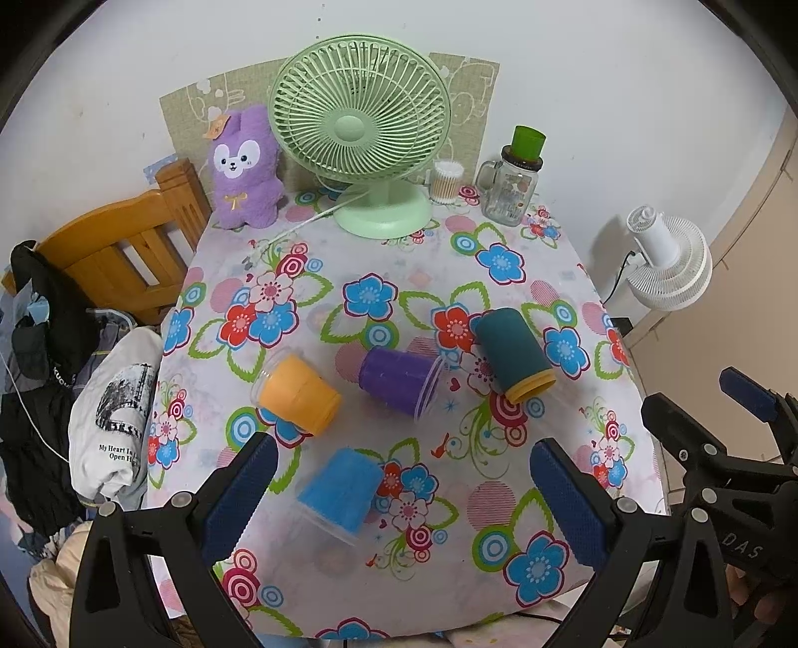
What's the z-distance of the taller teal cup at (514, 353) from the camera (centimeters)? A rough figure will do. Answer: 33 cm
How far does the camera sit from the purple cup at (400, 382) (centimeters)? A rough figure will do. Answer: 30 cm
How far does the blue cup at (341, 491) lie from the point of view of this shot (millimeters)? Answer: 244 mm
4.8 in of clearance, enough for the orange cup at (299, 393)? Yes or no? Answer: Yes
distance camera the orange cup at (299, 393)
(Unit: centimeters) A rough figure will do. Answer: 29 cm
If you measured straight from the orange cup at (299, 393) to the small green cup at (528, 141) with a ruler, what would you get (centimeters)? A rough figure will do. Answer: 48 cm
